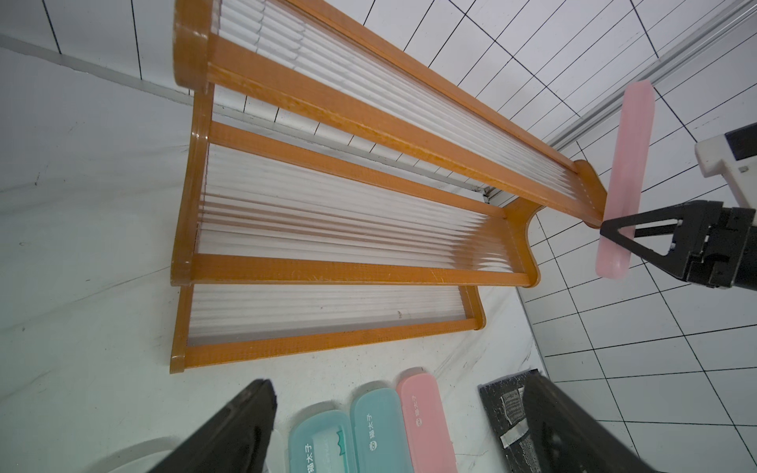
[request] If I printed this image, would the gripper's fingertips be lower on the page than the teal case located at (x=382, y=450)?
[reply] no
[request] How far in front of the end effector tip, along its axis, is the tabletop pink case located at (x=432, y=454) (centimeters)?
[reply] 15.7 centimeters
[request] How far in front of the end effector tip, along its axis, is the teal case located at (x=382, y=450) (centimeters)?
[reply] 13.5 centimeters
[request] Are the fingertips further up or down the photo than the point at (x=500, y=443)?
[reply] up
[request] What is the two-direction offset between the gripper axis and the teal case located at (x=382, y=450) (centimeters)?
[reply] 0.8 centimeters to the left, then 31.6 centimeters down
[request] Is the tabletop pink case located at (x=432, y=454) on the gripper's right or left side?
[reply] right
